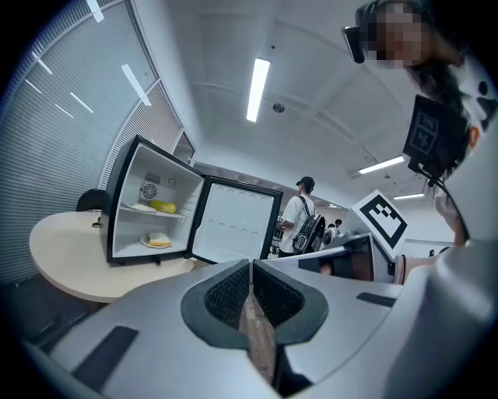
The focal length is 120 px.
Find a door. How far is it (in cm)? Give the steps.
Position in the image: (233, 225)
Endpoints: (195, 215), (272, 233)
Size in the image = sqrt((272 - 195)^2 + (233 - 215)^2) = 79 px
True size: about 40.5 cm
Depth = focal length * true size / size in the image = 120 * 40.5 / 79 = 61.5 cm
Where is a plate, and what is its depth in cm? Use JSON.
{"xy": [143, 208], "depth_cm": 38.2}
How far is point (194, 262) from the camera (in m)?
0.56
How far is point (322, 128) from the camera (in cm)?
253.0
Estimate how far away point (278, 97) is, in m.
2.19
